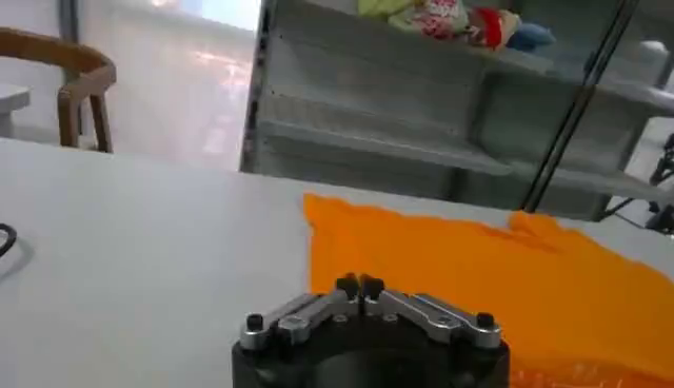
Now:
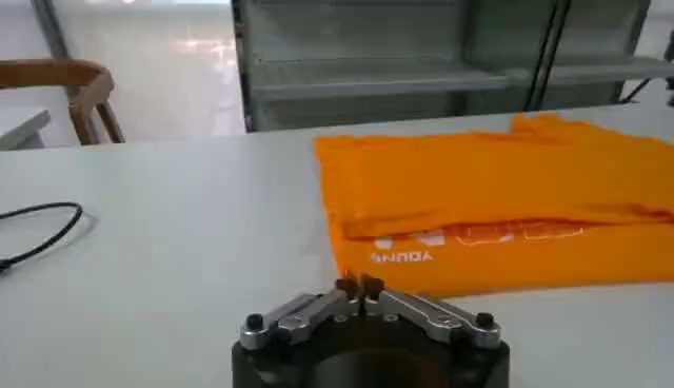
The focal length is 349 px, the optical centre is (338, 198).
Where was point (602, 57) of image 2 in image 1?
[597, 168]
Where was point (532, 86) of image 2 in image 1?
[534, 182]
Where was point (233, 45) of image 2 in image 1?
[248, 69]
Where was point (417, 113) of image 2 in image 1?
[415, 179]
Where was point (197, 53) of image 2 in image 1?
[209, 66]
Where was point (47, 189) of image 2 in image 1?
out of view
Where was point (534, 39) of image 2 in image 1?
[543, 138]
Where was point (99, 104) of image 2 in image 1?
[94, 96]
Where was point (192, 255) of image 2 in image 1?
[139, 338]
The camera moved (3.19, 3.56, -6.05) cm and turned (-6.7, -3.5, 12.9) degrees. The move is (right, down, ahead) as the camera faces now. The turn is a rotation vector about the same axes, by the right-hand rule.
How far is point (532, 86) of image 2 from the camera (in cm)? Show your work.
Same point in image 1: (534, 182)
Lens distortion: small
With the camera's turn undone = (534, 182) rotated by (6.7, 3.5, -12.9) degrees = (553, 91)
Disparity in x = 553 − 532 = 21 px
Pixels from centre = 553 − 338 = 215 px
Depth = (focal length × move right − pixels from centre × move ahead) ÷ disparity = (349 × 3.19 − 215 × (-6.05)) ÷ 21 = (1113.31 − (-1300.75)) ÷ 21 = 2414.06 ÷ 21 = 115.0 cm
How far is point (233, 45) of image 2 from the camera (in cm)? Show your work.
Same point in image 1: (248, 69)
Lens distortion: small
With the camera's turn undone = (248, 69) rotated by (6.7, 3.5, -12.9) degrees = (235, 46)
Disparity in x = 235 − 233 = 2 px, too small to triangulate
Depth ≈ 146.1 cm
